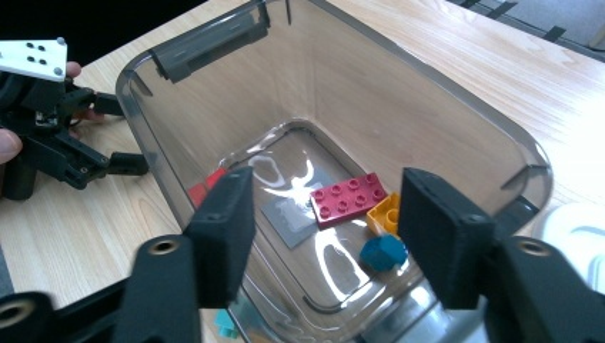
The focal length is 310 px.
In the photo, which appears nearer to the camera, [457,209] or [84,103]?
[457,209]

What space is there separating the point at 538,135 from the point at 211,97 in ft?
1.026

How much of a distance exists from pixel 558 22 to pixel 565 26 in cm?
3.6

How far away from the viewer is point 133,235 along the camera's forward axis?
288 millimetres

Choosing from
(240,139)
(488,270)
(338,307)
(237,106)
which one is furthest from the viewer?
(240,139)

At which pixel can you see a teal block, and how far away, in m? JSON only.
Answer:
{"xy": [383, 252], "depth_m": 0.228}

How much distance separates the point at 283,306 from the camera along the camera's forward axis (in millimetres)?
241

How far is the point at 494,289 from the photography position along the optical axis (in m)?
0.070

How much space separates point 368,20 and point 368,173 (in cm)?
26.1

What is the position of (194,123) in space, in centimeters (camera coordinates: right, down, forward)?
(-9.4, -4.2, 27.3)

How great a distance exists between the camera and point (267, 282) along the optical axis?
25.2 centimetres

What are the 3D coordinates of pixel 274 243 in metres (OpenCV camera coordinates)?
(-0.023, 0.063, 0.268)

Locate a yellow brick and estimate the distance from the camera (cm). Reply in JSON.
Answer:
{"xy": [385, 213], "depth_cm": 25.2}

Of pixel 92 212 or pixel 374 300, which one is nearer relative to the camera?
pixel 374 300

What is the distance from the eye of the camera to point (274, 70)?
29.3 cm

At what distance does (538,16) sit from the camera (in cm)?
135.6

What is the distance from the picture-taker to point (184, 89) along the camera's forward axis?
24.9 centimetres

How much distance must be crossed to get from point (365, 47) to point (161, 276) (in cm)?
20.5

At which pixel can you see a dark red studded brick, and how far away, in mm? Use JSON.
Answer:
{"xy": [348, 199], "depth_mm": 268}

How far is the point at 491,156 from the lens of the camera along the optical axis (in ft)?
0.557
